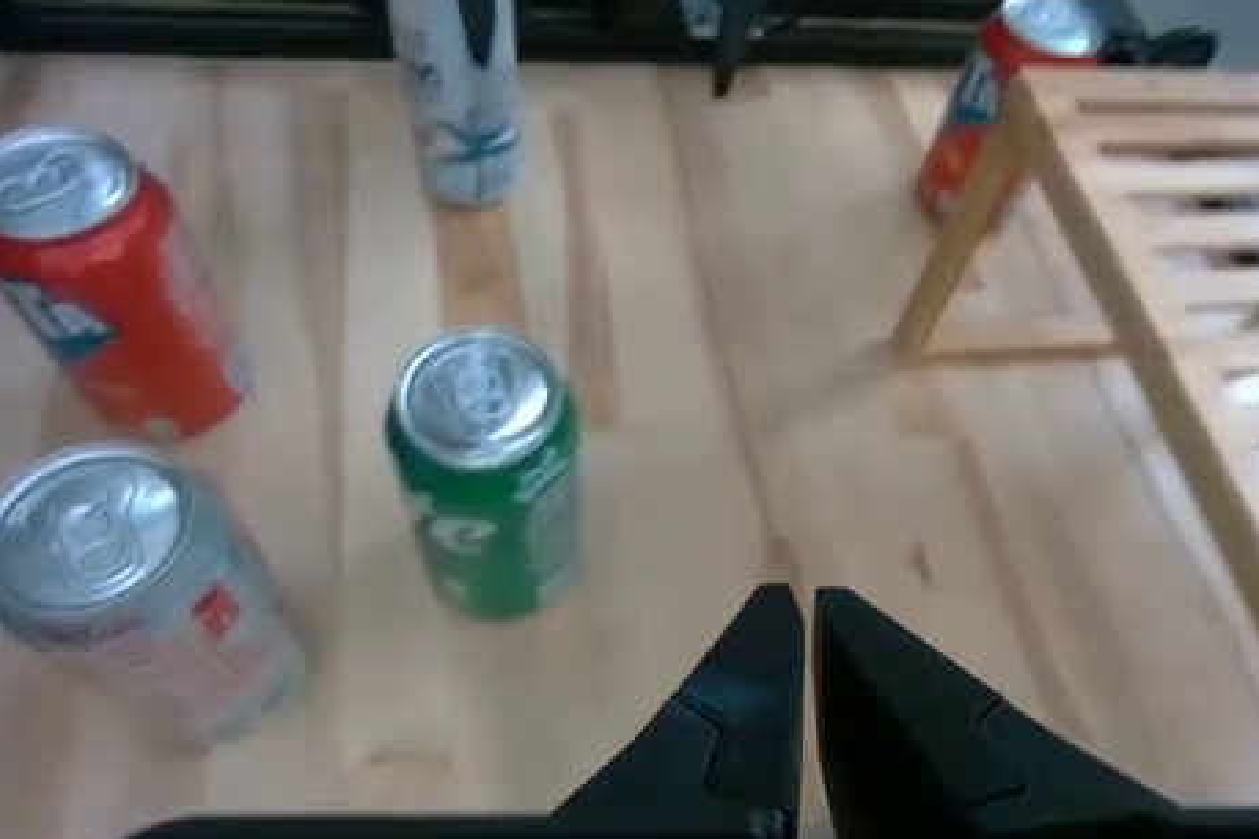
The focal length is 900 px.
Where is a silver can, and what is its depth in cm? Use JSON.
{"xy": [130, 584], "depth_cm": 24.6}
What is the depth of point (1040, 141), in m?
0.344
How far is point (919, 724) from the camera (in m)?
0.070
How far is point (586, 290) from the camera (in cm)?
48.0
